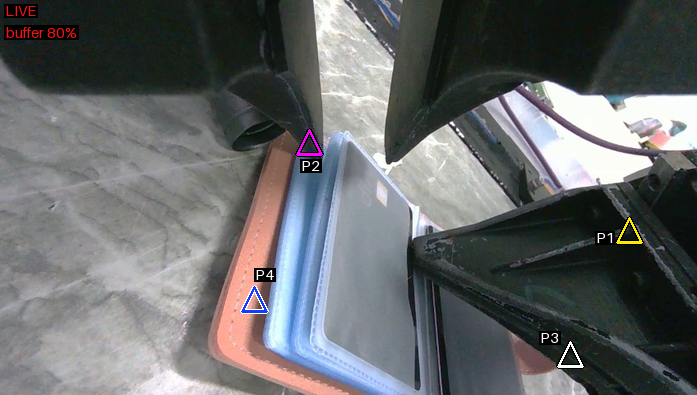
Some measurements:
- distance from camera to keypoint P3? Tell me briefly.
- Somewhere near 4.9 inches.
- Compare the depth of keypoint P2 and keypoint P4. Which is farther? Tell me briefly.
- keypoint P2
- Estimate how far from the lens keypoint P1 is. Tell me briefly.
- Roughly 5.0 inches.
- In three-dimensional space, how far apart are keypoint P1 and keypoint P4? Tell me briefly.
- Looks like 5.2 inches.
